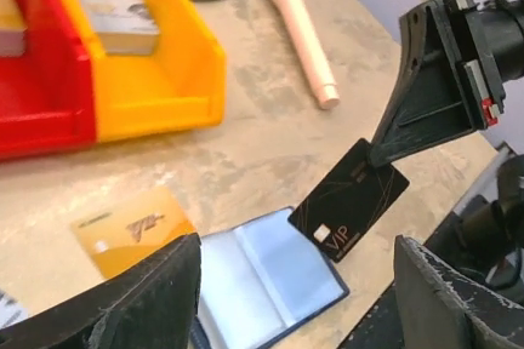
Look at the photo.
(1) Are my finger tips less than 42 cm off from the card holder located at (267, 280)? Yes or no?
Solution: yes
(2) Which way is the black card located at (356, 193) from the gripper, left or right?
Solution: right
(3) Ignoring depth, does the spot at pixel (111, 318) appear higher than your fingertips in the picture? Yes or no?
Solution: no
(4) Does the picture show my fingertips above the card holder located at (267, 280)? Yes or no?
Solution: yes
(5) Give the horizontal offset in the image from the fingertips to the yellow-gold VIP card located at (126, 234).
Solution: left by 14.1 cm
